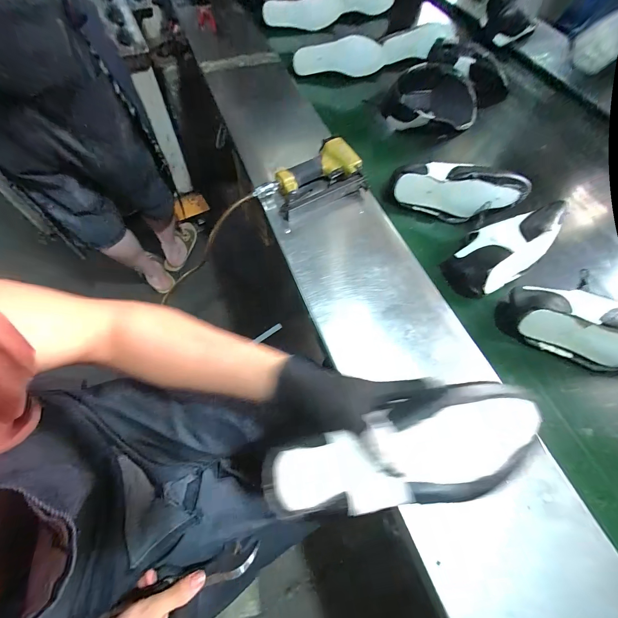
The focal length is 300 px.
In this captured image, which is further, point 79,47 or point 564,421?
point 79,47

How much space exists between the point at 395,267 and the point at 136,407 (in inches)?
18.92

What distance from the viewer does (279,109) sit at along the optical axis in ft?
3.335

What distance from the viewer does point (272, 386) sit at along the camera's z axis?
11.92 inches

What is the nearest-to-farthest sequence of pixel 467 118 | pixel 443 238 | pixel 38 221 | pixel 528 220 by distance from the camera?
1. pixel 528 220
2. pixel 443 238
3. pixel 467 118
4. pixel 38 221

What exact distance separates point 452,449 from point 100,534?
16.33 inches

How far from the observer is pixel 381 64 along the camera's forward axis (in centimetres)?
92.2

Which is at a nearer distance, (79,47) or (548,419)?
(548,419)

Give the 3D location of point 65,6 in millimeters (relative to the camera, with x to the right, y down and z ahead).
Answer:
(-417, -519, 511)

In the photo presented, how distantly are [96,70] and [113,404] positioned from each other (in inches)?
26.39

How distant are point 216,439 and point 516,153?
3.228 feet

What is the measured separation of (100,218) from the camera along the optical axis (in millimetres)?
858

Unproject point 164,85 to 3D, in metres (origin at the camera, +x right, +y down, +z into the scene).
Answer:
(-0.559, -0.868, 1.155)

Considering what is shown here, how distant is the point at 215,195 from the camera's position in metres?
1.610

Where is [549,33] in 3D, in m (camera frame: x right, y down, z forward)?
(0.806, -0.923, 0.998)

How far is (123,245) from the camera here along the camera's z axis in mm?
973

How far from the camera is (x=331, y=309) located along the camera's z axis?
0.493m

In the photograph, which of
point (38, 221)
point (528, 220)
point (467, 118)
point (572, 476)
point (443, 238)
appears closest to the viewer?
point (572, 476)

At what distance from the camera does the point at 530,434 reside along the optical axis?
0.917 feet

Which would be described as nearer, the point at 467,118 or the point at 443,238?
the point at 443,238

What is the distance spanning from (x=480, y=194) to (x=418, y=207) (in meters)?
0.119

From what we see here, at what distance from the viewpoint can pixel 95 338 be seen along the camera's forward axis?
11.53 inches

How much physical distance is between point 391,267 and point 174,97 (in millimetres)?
1200
